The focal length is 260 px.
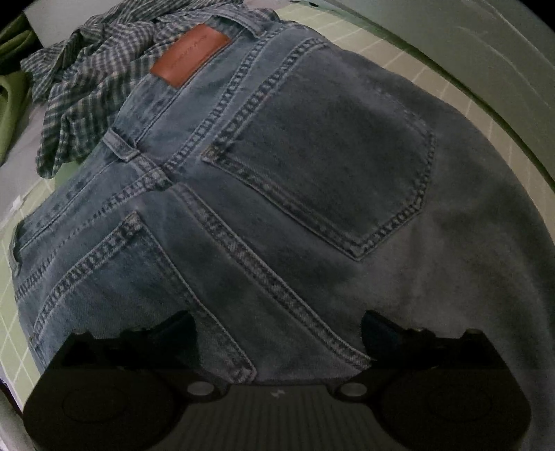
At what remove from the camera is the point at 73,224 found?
133 millimetres

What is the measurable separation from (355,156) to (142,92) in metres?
0.170

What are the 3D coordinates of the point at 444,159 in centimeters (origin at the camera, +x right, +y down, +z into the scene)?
(13.1, -7.3, 16.5)

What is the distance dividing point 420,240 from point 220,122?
0.503ft

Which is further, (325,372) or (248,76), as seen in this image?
(248,76)

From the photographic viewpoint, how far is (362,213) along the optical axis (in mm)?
149

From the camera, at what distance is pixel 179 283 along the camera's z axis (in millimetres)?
133

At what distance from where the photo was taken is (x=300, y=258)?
0.450ft

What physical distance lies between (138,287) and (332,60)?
0.656ft

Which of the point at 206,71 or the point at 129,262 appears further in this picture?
the point at 206,71

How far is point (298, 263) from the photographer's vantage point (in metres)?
0.136

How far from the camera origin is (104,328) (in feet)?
0.380

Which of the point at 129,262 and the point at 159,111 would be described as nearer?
the point at 129,262

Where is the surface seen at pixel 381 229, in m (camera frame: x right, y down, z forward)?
(0.063, -0.013, 0.151)

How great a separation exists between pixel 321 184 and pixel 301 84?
0.074 m

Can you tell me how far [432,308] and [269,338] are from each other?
10.3 centimetres

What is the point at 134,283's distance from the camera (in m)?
0.128

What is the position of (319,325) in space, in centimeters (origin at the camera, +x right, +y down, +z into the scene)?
(2.1, 4.0, 13.1)

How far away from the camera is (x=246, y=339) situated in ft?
0.427

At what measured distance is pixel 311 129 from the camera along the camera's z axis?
0.485 feet
